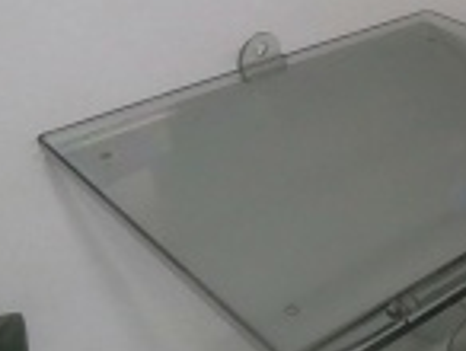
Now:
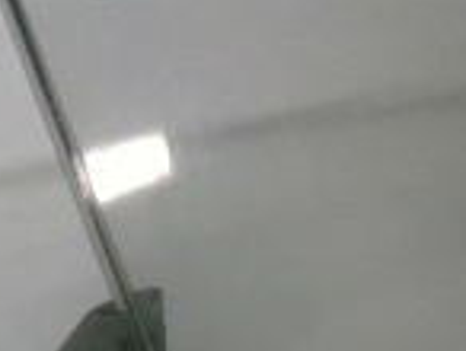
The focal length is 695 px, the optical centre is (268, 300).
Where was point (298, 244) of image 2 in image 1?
[276, 158]
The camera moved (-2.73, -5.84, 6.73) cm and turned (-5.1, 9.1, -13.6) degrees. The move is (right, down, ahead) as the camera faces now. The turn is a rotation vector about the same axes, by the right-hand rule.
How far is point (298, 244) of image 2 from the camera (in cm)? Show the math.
Same point in image 1: (276, 158)
Lens distortion: small
With the camera's turn undone = (276, 158) rotated by (5.1, -9.1, 13.6) degrees = (207, 84)
Disparity in y = 84 - 244 = -160 px
Pixels from centre = 84 - 300 = -216 px
Depth = (focal length * move down - pixels from centre * move ahead) / disparity = (695 * (-5.84) - (-216) * 6.73) / (-160) = (-4058.8 - (-1453.68)) / (-160) = -2605.12 / (-160) = 16.3 cm
